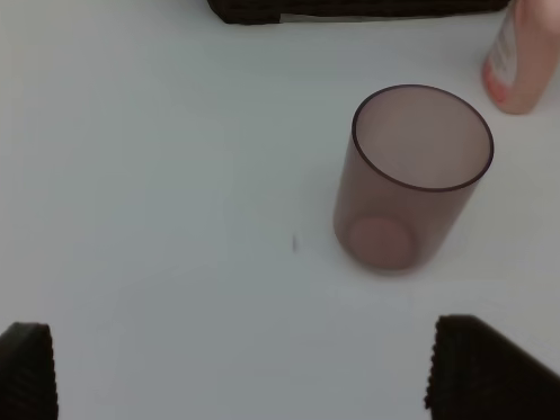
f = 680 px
Scanning the photo from the right edge inward, does the mauve cup show up later than the pink bottle at (541, 18)? -> yes
Would a robot be mistaken if it reported that the pink bottle at (541, 18) appears left of the mauve cup in the camera image? -> yes
Suppose the picture is drawn on a screen starting at its top row. Which shows up first, the mauve cup or the pink bottle at (541, 18)? -> the pink bottle
